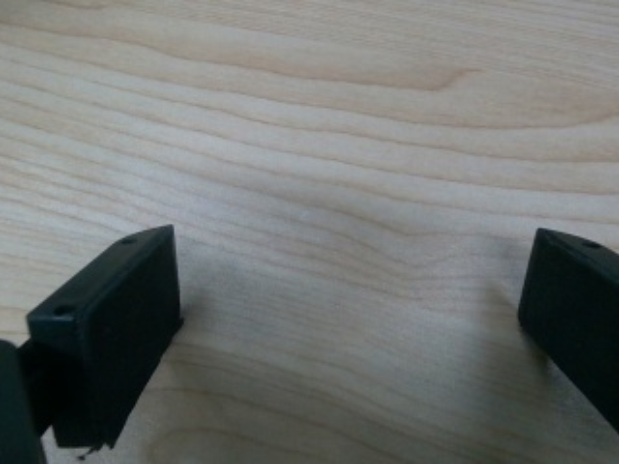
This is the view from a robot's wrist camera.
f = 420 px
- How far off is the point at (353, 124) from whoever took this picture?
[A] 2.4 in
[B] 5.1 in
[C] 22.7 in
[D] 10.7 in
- [B] 5.1 in
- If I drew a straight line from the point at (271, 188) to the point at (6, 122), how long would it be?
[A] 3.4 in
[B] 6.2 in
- [A] 3.4 in
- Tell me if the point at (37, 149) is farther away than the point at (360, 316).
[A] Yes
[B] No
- [A] Yes
